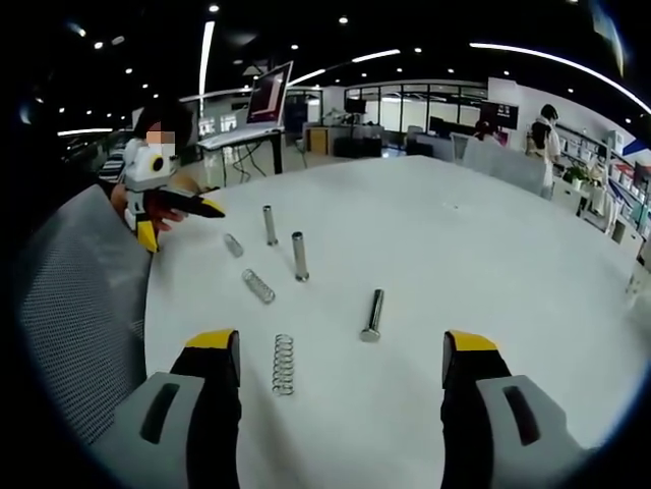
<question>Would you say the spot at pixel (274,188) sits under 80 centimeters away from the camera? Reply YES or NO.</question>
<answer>YES</answer>
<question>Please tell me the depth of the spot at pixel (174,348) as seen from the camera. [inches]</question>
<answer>6.0 inches</answer>
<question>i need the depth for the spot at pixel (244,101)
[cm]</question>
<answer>446.2 centimeters</answer>
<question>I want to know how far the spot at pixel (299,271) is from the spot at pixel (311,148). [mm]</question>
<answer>5259 millimeters</answer>
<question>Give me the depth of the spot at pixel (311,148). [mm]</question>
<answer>4928 millimeters</answer>
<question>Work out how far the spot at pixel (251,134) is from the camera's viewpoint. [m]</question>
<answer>0.581 meters</answer>
